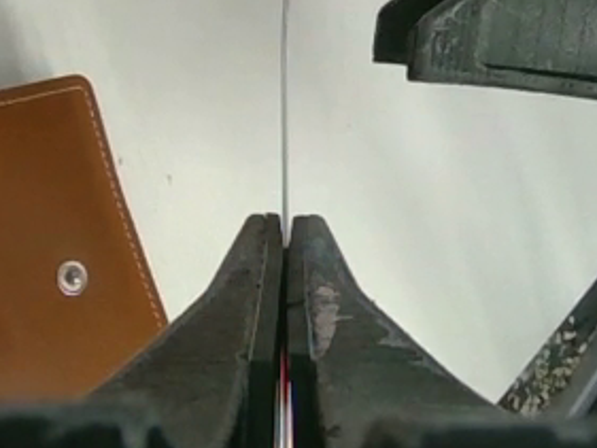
* **distance from camera to the spot at (43, 257):** 239 mm.
* **the spot at (151, 219) distance from lens:** 295 mm.
* **farther from lens, the spot at (544, 49) or the spot at (306, 54):** The spot at (306, 54).
